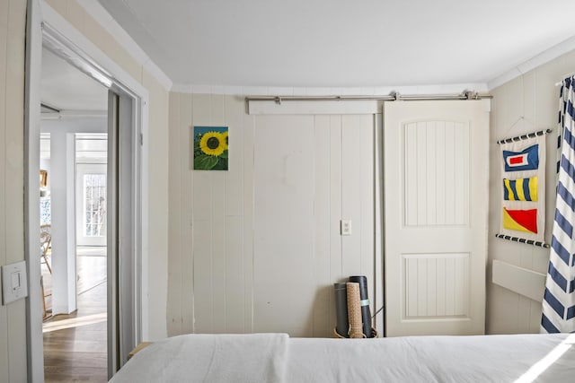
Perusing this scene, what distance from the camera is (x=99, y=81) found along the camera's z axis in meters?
1.74

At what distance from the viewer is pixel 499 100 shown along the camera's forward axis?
2514mm

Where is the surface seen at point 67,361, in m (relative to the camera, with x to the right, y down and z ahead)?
(-1.82, 1.42, 2.53)

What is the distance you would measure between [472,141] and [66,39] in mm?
2839

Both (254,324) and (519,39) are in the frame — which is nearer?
(519,39)

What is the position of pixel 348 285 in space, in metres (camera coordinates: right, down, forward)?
(0.51, 0.79, 2.54)

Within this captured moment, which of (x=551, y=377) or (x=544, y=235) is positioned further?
(x=544, y=235)

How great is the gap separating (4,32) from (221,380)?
1397 mm

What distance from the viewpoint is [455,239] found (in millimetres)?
2617

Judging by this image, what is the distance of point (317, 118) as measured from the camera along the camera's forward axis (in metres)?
2.70

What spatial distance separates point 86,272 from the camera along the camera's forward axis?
541 centimetres

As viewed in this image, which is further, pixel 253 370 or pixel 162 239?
pixel 162 239

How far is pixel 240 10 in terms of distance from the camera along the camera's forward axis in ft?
5.14

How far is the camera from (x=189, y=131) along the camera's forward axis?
267cm

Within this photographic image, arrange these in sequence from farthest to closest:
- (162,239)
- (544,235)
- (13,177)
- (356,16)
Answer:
(162,239), (544,235), (356,16), (13,177)

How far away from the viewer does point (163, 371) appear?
1.09m

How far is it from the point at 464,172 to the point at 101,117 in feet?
12.7

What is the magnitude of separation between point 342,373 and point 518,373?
25.4 inches

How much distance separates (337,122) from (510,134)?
1351mm

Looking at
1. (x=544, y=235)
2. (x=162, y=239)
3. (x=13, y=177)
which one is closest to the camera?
(x=13, y=177)

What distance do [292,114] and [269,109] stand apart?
0.69ft

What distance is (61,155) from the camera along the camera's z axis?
357 centimetres

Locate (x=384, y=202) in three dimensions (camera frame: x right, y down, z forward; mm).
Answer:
(849, 94, 2652)
